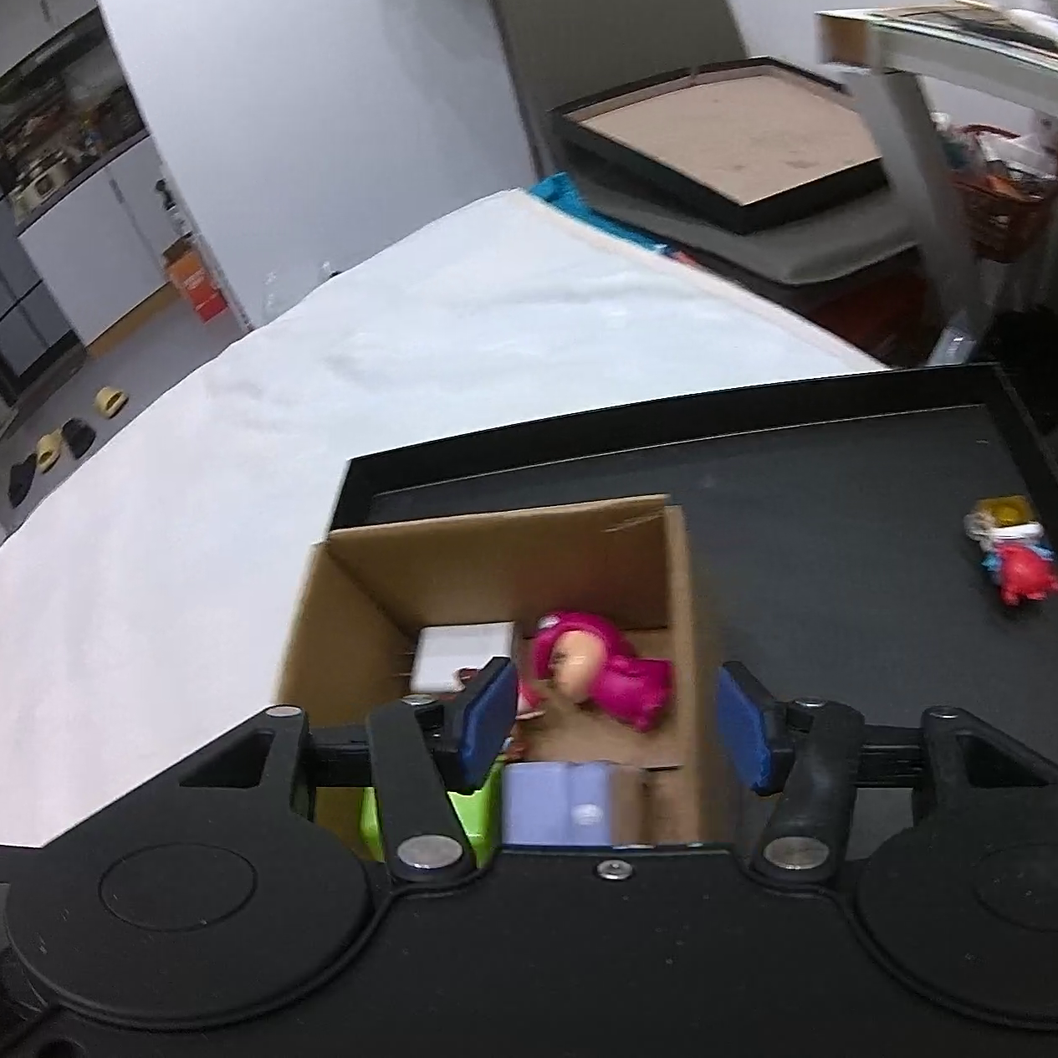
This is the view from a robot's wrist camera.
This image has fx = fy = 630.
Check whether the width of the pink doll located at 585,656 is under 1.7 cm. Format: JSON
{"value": false}

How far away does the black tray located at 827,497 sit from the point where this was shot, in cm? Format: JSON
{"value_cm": 31.8}

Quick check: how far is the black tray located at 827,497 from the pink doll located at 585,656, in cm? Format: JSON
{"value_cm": 15.8}

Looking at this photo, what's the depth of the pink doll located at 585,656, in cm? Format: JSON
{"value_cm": 24.8}

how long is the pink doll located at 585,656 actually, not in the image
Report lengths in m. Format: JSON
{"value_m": 0.061}

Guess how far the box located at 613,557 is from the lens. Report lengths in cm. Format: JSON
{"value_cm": 23.9}

